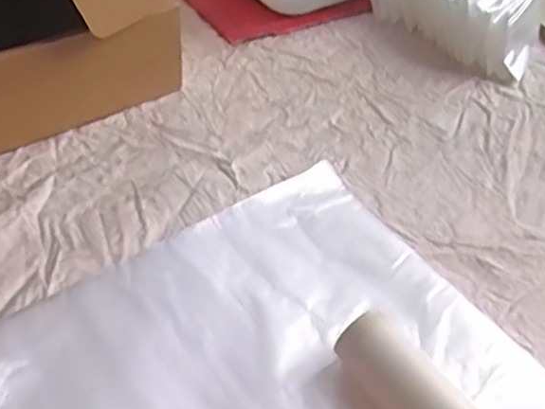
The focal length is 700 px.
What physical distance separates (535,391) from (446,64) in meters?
0.359

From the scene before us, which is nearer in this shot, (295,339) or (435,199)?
(295,339)

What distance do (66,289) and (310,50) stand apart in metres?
0.349

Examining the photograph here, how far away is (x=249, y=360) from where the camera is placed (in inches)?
16.97

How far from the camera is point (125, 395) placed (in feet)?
1.329

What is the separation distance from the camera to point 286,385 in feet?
1.379

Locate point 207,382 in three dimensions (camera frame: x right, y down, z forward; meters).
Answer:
(-0.039, 0.106, 0.418)

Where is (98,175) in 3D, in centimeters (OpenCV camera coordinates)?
(-13.6, -2.2, 54.2)

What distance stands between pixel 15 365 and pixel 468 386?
27.5 centimetres

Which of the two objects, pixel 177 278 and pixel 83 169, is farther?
pixel 83 169

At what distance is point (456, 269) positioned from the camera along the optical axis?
511 mm

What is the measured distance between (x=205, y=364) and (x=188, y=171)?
0.180m

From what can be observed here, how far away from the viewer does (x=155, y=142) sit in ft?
1.882

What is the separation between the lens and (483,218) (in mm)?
551

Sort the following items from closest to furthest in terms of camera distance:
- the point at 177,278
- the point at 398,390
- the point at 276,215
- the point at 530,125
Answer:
1. the point at 398,390
2. the point at 177,278
3. the point at 276,215
4. the point at 530,125

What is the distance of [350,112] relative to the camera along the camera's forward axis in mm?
625

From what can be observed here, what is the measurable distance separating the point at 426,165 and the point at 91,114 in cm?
28.3

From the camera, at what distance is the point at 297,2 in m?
0.692

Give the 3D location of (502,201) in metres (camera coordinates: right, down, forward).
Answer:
(0.184, -0.003, 0.567)

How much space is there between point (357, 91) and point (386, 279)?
8.88 inches

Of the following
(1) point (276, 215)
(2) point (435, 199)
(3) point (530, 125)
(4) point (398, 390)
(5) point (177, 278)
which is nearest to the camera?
(4) point (398, 390)

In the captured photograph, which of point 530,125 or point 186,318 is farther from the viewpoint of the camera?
point 530,125

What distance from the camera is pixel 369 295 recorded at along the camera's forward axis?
1.546ft
